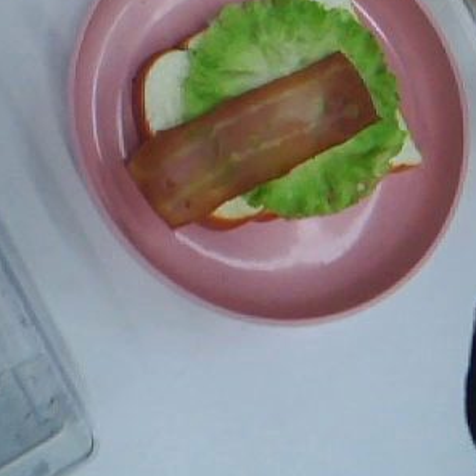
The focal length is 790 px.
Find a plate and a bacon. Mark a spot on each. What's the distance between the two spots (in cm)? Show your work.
Plate: pixel (324, 266), depth ≈ 40.4 cm
Bacon: pixel (200, 164), depth ≈ 36.5 cm
Gap in the image plane ≈ 8.2 cm
Depth gap = 40.4 − 36.5 = 3.9 cm
Total distance = √(gap in the image plane² + depth gap²) = √(8.2² + 3.9²) = 9.1 cm
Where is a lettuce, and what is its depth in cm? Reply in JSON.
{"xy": [264, 37], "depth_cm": 39.6}
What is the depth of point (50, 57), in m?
0.392
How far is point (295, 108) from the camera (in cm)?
38.2
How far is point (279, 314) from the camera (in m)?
0.379
